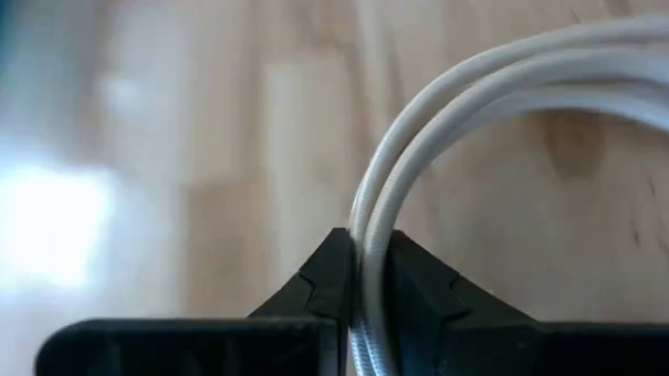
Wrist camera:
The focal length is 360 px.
Between pixel (179, 309) and pixel (167, 87), the greater distance from the camera belongs to pixel (167, 87).
A straight line from pixel (167, 87) to pixel (228, 194) would be 2.9 in long.
The distance separating pixel (179, 309) and pixel (641, 177) is roughly 6.8 in.
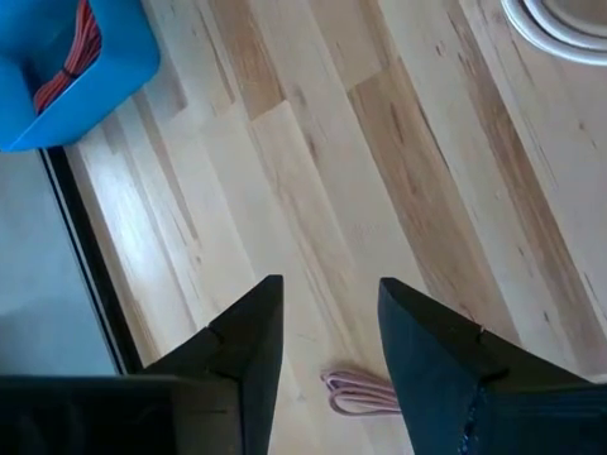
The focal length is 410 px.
Between pixel (10, 212) and pixel (521, 236), the greater distance from the camera belongs to pixel (10, 212).
A straight line from pixel (417, 22) to pixel (565, 285) would be 7.6 in long.
The distance separating pixel (406, 351) and pixel (10, 212) is roughly 100.8 in.
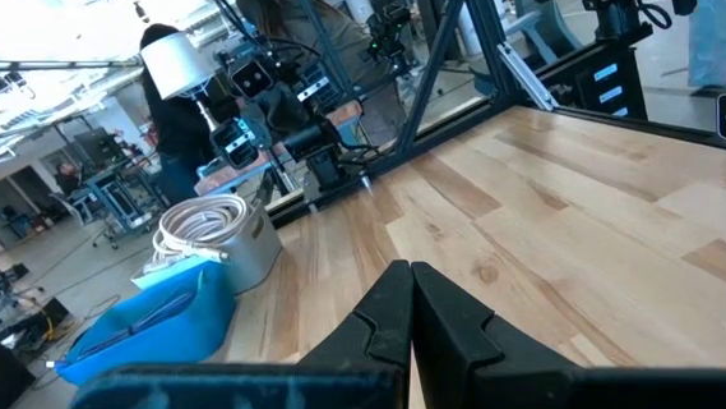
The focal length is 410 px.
Between pixel (472, 246) and pixel (202, 244), the greater distance from the camera belongs to pixel (202, 244).
A straight line from pixel (21, 102) to pixel (609, 284) would be 201.4 in long.
The distance separating pixel (87, 284) and pixel (202, 244) is roughly 171.4 in.
